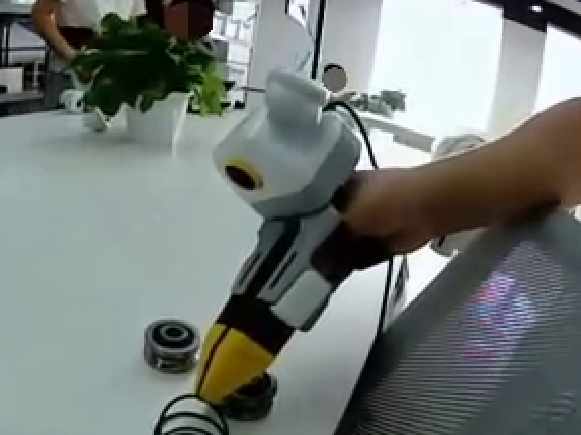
Camera distance of the spot at pixel (237, 185) (centimeters)? Round it.

approx. 27 cm

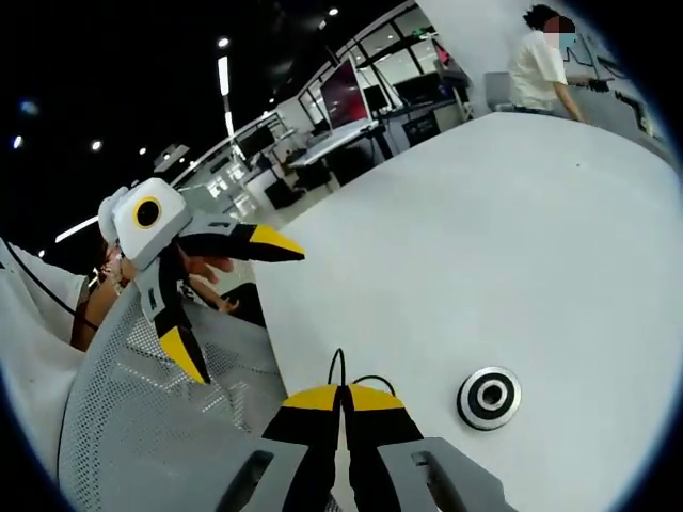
Camera distance of the spot at pixel (228, 160) (centimeters)? Round it.

approx. 446 cm

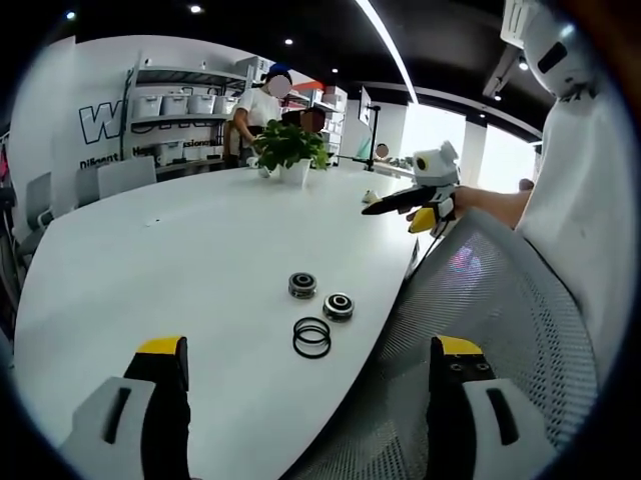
Camera distance of the spot at pixel (363, 250) (centimeters)? Round it.

approx. 45 cm

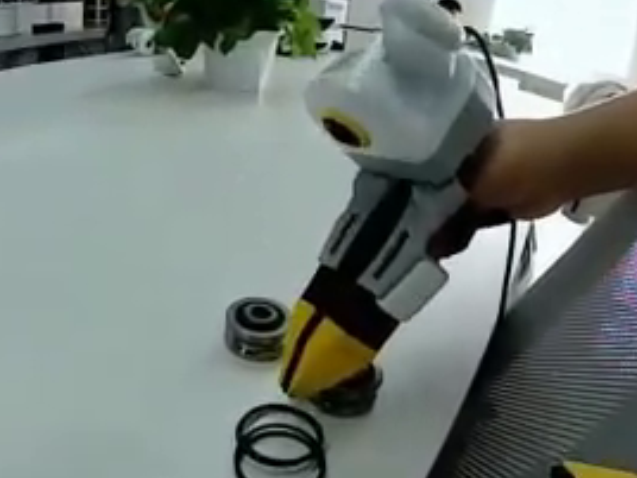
Camera distance of the spot at pixel (134, 434) (centimeters)? Round it.

approx. 23 cm

